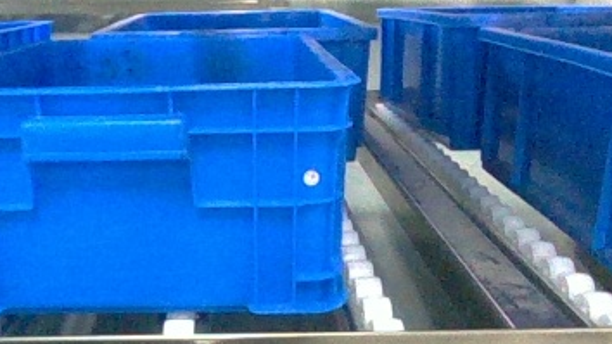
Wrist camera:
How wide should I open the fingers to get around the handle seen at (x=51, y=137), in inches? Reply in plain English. The handle seen at (x=51, y=137) is approximately 1.0 in in width.
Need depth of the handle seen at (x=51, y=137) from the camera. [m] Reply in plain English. From where the picture was taken, the handle seen at (x=51, y=137) is about 0.427 m away.
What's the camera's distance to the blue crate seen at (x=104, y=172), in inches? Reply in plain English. The blue crate seen at (x=104, y=172) is at a depth of 17.6 in.
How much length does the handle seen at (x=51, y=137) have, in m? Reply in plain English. The length of the handle seen at (x=51, y=137) is about 0.101 m.
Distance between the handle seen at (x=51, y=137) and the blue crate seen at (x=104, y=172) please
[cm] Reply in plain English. A straight line from the handle seen at (x=51, y=137) to the blue crate seen at (x=104, y=172) would be 4.0 cm long.
